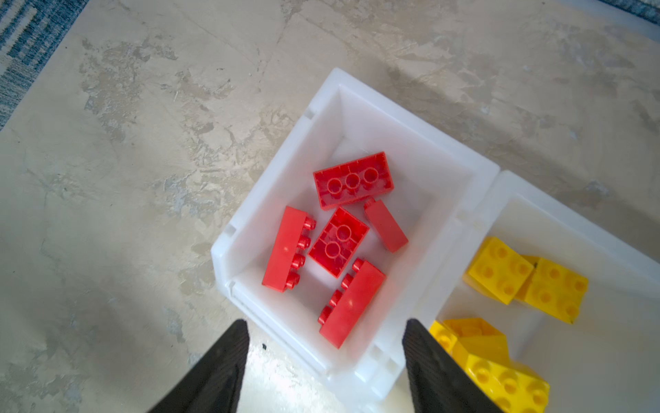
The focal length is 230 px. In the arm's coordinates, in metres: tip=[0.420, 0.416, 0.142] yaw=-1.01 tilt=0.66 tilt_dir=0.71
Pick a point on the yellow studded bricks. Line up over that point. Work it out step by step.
Yellow studded bricks: at (500, 382)
Going straight down, the gripper lands at: (338, 291)
Error right in the picture ≈ 0.101 m
Error up in the picture ≈ -0.044 m
Picture right, in the arm's axes = (cos(yaw), sin(yaw)) = (cos(-1.01), sin(-1.01)) = (0.532, -0.847)
Picture up, in the arm's axes = (-sin(yaw), cos(yaw)) = (0.847, 0.532)
Move = error right · picture right + error up · picture up = 0.101 · (0.532, -0.847) + (-0.044) · (0.847, 0.532) = (0.016, -0.109) m
Target = tip + move = (0.420, 0.416) + (0.016, -0.109) = (0.436, 0.307) m
Length of the move = √(0.016² + (-0.109)²) = 0.110 m
Lined up before moving (within 0.02 m)? 0.110 ≥ 0.02, so no
